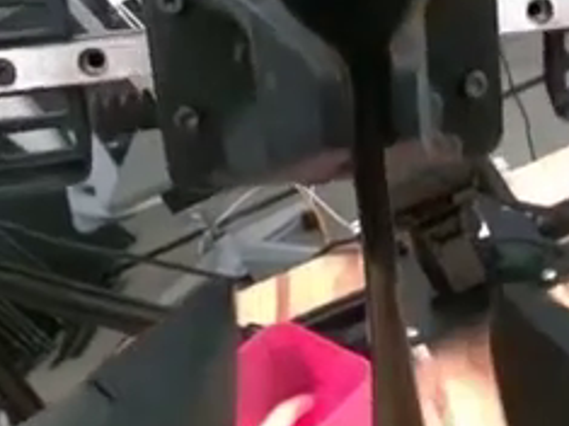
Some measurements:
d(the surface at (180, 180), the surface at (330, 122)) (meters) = 0.060
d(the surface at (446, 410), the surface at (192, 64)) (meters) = 0.417
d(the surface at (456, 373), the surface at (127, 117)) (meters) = 0.415
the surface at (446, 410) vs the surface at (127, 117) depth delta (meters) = 0.336
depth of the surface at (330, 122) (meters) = 0.120
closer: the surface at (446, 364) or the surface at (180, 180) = surface at (180, 180)
